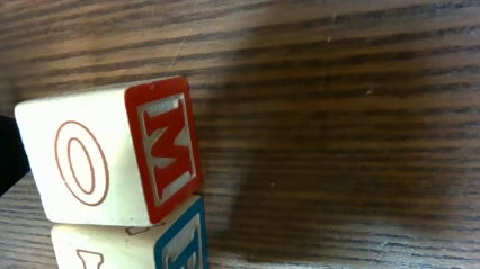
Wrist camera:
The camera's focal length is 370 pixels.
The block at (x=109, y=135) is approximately 4 centimeters in width.
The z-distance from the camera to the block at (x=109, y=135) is 7 centimeters.
